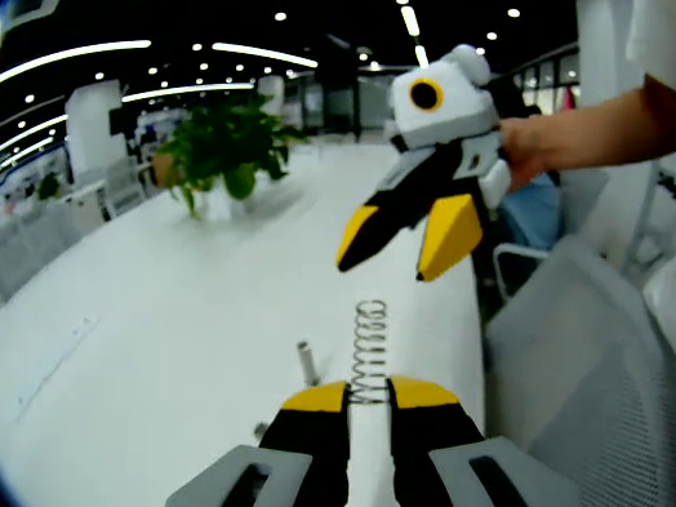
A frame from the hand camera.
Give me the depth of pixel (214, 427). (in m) 0.210 meters
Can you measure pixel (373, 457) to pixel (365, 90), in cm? 611.3 centimeters
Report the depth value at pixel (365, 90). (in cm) 507.9 centimeters
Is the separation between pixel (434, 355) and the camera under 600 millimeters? yes
